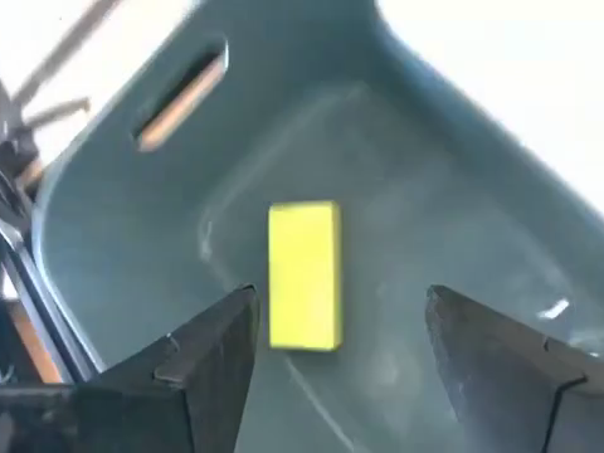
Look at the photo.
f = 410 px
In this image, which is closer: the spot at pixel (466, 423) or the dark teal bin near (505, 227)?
The spot at pixel (466, 423).
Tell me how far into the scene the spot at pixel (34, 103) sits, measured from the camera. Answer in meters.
0.269 m.
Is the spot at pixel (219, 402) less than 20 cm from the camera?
Yes.
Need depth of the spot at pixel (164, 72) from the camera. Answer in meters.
0.148 m.
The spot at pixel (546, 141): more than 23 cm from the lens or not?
No.
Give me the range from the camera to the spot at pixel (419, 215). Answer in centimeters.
18.5 cm.
